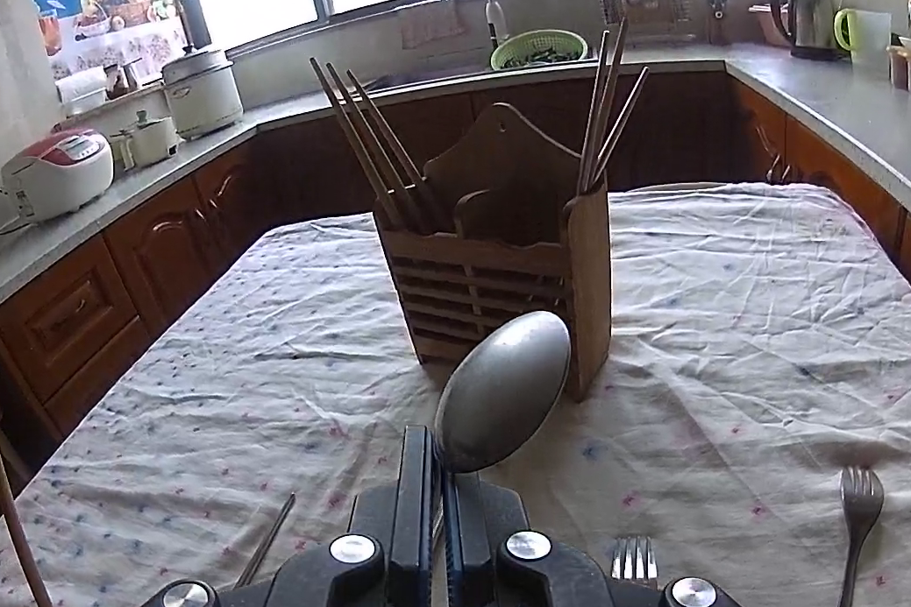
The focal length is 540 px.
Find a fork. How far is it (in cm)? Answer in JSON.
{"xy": [864, 493], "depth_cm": 21.4}
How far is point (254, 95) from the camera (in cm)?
225.4
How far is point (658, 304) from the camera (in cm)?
42.9
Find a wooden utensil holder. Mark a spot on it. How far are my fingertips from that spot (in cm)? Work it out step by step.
Where the fingertips would meet: pixel (433, 451), depth ~ 12.9 cm
Wooden utensil holder: pixel (459, 287), depth ~ 37.0 cm
Ahead = object depth - fingertip depth = 37.0 - 12.9 = 24.1 cm
Right of the fingertips ~ 2.0 cm
Down from the fingertips ~ -4.6 cm
Distance = sqrt(ahead**2 + right**2 + down**2) = sqrt(24.1**2 + 2.0**2 + (-4.6)**2) = 24.6 cm
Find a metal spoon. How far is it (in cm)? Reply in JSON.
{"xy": [503, 390], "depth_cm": 10.7}
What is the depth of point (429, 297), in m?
0.394
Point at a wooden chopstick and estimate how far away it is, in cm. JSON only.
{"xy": [366, 165], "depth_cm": 36.6}
